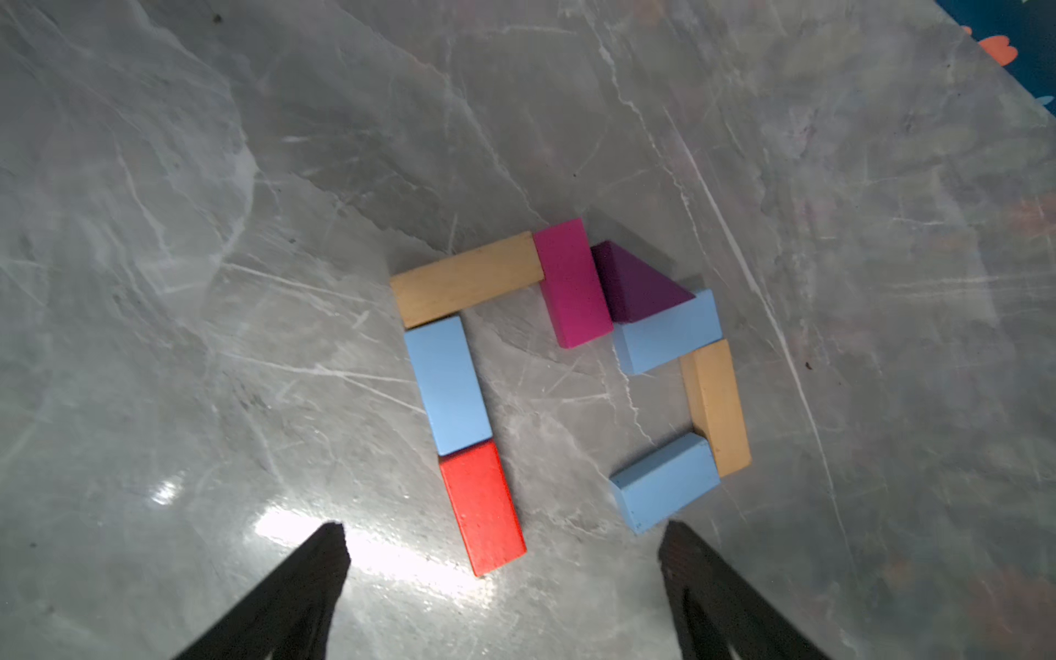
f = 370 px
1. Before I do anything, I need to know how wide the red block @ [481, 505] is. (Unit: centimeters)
roughly 3.0cm
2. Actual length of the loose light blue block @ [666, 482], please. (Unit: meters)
0.065m or so.
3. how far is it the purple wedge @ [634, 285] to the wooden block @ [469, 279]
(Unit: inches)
I get 3.3in.
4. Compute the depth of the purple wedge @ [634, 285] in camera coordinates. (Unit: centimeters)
Roughly 19.0cm from the viewpoint.
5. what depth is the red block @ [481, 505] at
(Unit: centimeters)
It's 18.9cm away.
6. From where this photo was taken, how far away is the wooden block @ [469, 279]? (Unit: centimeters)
I'd say 18.6cm.
